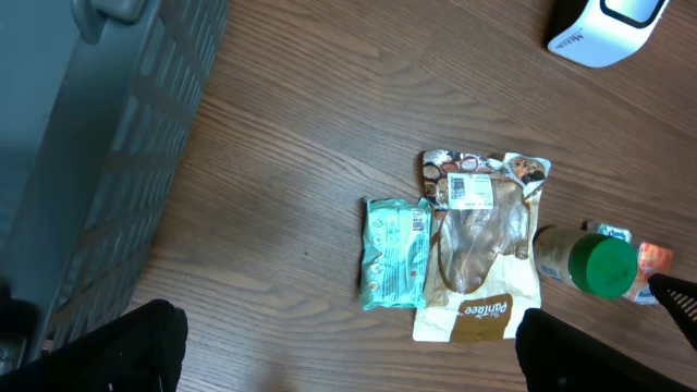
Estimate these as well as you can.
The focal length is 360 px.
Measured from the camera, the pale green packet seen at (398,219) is 0.382 m away.
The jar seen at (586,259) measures 0.060 m across.
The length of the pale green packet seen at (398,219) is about 0.115 m.
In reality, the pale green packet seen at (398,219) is 0.069 m wide.
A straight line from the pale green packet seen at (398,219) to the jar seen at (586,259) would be 0.200 m long.
